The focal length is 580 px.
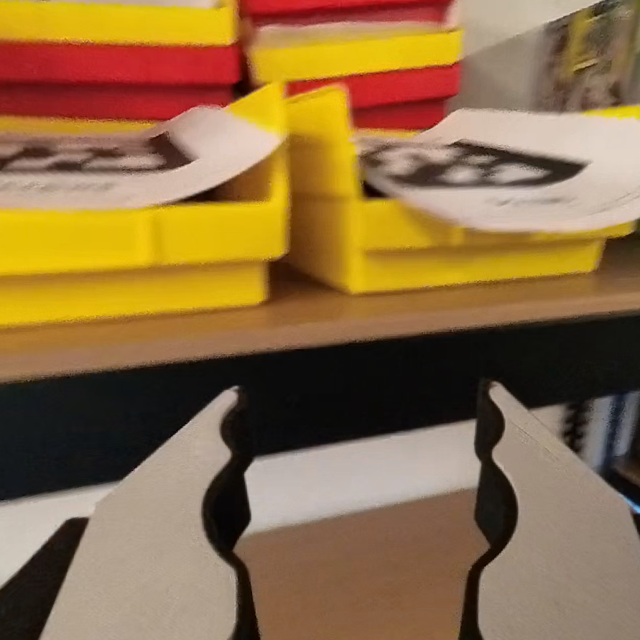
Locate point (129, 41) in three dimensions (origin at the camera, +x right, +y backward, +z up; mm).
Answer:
(-140, -518, 202)

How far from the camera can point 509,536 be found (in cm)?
8.1

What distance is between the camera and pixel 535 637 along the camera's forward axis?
6.3 centimetres

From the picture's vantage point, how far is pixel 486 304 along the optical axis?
1.023 feet

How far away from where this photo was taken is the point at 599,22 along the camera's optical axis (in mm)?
838

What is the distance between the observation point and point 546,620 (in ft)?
0.21

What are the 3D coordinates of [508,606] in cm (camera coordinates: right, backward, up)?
(2.5, -6.8, -3.8)

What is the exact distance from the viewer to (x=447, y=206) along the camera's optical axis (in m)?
0.30

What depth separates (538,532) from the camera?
0.08 metres

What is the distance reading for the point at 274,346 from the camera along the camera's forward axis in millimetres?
268

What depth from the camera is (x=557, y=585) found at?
0.231ft
